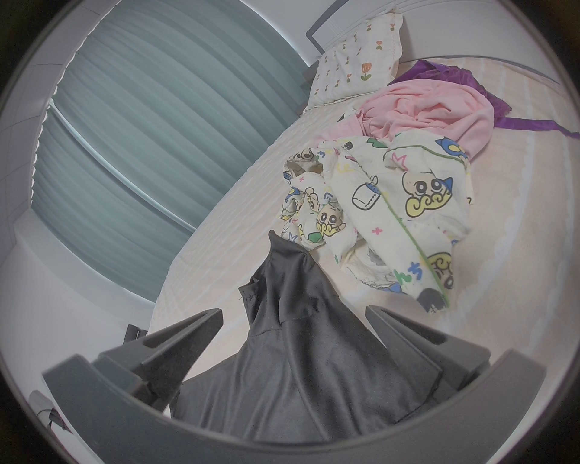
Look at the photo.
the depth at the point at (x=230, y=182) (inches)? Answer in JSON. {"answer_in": 51.4}
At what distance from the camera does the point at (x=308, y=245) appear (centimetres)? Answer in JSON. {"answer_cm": 20.9}
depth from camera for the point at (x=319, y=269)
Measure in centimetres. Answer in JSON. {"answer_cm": 18.7}
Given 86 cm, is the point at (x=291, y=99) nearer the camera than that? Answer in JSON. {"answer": false}
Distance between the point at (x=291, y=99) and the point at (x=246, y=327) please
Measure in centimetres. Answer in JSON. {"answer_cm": 154.6}
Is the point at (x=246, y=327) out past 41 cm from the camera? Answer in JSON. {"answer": false}
